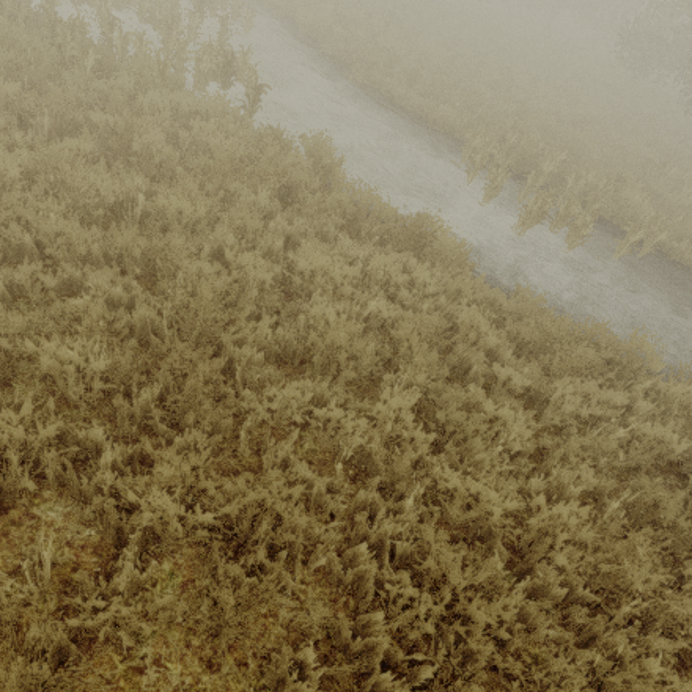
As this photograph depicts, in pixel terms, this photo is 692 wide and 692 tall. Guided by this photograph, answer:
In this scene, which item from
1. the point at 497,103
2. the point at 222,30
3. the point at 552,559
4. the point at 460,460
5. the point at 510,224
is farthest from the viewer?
the point at 497,103

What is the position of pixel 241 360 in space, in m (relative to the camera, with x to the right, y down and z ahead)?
(-0.99, 0.15, 4.62)

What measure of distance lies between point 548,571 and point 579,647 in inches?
24.8

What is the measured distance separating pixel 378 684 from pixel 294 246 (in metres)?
5.09

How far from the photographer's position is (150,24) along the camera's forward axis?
12099mm

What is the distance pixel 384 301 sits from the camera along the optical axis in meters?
5.91

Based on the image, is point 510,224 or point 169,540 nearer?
point 169,540

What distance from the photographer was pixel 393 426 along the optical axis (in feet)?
14.7

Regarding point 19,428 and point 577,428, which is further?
point 577,428

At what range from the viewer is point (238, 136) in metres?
8.38

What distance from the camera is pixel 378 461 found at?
424 cm

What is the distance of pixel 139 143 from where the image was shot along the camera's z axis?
6.86 m

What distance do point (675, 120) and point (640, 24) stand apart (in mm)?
5780

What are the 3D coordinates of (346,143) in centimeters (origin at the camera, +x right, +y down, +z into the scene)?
(-3, -412, 1072)

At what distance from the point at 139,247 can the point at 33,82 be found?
14.4 feet

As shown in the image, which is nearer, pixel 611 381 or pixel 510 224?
pixel 611 381

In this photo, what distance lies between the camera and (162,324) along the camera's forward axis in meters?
4.83

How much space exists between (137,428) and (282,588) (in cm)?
172

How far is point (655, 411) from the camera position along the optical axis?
20.1ft

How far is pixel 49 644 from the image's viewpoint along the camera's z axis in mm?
2540

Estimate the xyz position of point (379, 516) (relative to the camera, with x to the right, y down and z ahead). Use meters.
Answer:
(0.25, 1.32, 3.82)

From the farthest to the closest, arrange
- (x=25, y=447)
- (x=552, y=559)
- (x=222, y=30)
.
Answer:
(x=222, y=30)
(x=552, y=559)
(x=25, y=447)

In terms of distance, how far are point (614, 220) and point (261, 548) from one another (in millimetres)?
11941
